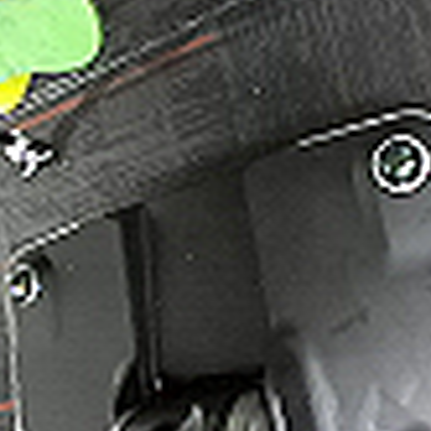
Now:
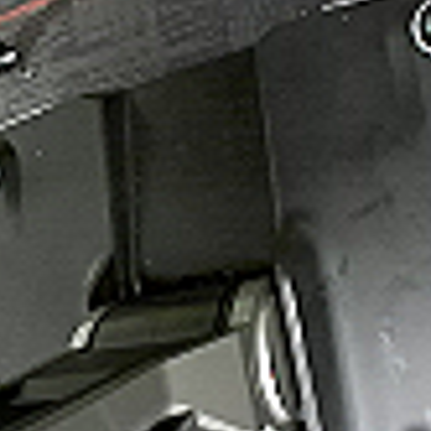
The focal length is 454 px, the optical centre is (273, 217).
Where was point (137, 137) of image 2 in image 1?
[152, 247]
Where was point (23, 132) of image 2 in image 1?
[57, 247]
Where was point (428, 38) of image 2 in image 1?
[386, 175]
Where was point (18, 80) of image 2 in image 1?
[56, 172]
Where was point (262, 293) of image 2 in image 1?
[253, 410]
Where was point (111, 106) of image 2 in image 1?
[129, 222]
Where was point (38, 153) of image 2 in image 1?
[70, 267]
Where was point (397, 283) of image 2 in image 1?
[373, 393]
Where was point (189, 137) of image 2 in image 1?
[195, 249]
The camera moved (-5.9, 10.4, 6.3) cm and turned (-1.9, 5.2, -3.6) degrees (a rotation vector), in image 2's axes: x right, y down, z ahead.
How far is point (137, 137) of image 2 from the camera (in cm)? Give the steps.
In image 1: (152, 247)
Lens distortion: small
Without the rotation = (152, 247) rotated by (1.9, -5.2, 3.6) degrees = (106, 223)
Shift in y = 223 - 137 = 86 px
Pixels from centre = 223 - 217 = 6 px
Depth = (focal length · move down - pixels from centre · move ahead) / shift = (454 · 10.4 - 6 · 6.3) / 86 = (4721.6 - 37.8) / 86 = 4683.8 / 86 = 54.5 cm
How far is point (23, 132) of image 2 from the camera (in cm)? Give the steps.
In image 1: (57, 247)
Lens distortion: small
Without the rotation = (57, 247) rotated by (1.9, -5.2, 3.6) degrees = (3, 217)
Shift in y = 217 - 132 = 85 px
Pixels from centre = 217 - 217 = 0 px
Depth = (focal length · move down - pixels from centre · move ahead) / shift = (454 · 10.4 - 0 · 6.3) / 85 = (4721.6 - 0) / 85 = 4721.6 / 85 = 55.5 cm
